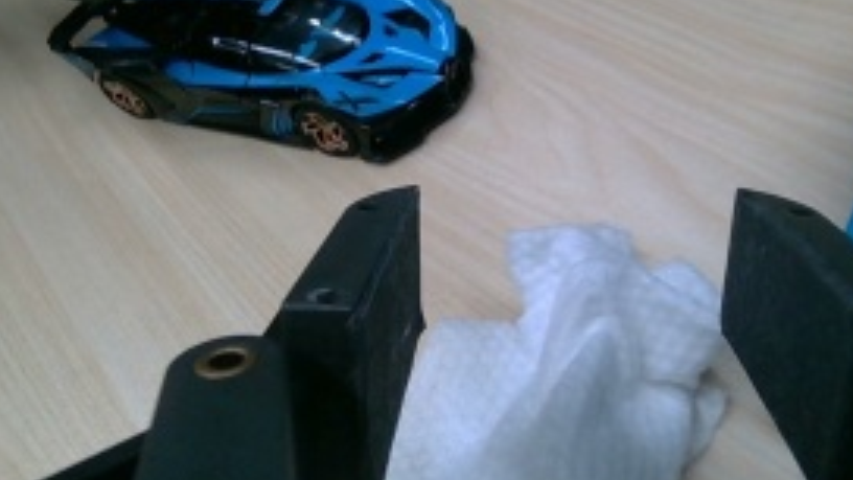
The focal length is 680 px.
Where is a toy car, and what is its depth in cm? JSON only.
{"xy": [315, 61], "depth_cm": 22.1}
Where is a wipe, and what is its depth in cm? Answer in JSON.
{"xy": [559, 412], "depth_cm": 12.7}
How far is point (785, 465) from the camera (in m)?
0.140
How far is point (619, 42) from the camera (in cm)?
23.6
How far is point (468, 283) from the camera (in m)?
0.182
